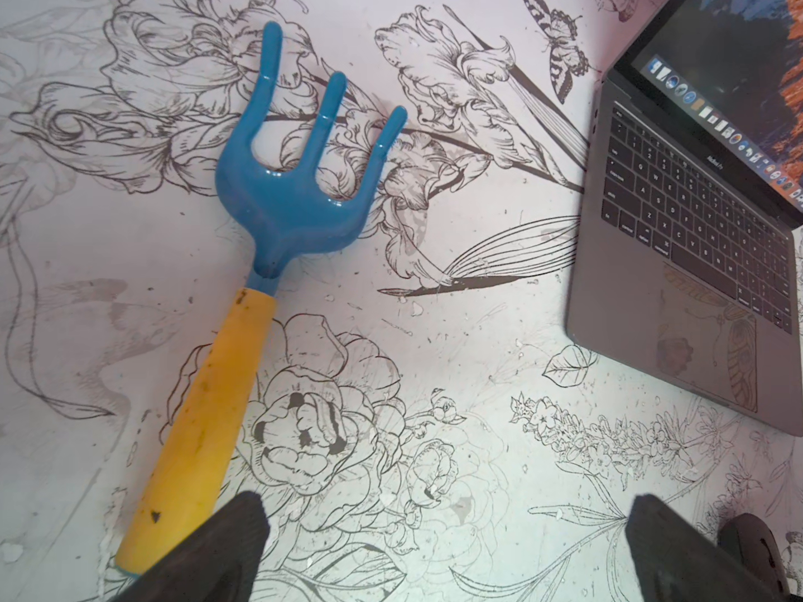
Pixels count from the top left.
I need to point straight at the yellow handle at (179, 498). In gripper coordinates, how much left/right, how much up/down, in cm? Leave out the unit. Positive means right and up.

(-9.7, -3.1)

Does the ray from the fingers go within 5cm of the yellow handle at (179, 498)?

nope

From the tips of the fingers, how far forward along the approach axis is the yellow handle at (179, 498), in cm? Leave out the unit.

2.8

